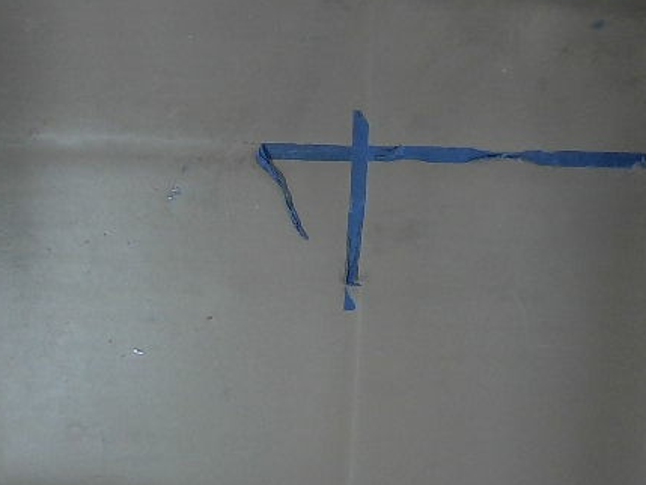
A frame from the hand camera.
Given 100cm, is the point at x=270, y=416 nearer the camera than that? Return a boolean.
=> True
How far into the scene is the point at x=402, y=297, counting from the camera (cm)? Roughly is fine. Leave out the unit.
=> 46
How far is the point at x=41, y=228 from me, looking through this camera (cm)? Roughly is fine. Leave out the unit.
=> 45
